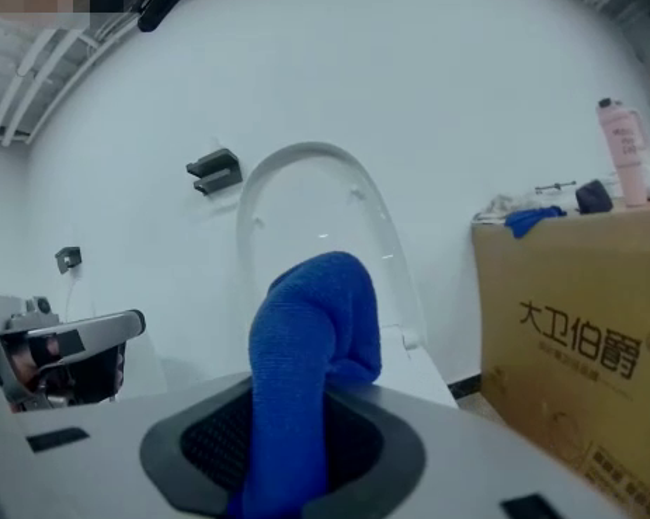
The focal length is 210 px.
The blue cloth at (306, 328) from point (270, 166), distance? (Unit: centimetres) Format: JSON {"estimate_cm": 52.8}
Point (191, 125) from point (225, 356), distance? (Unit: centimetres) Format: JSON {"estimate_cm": 97.9}
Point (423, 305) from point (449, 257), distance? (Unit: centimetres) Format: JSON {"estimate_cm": 18.2}
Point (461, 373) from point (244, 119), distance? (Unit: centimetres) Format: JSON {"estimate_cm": 125.9}
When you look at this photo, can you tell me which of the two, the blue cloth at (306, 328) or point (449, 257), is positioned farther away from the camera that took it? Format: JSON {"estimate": "point (449, 257)"}
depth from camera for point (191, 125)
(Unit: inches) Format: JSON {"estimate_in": 27.2}
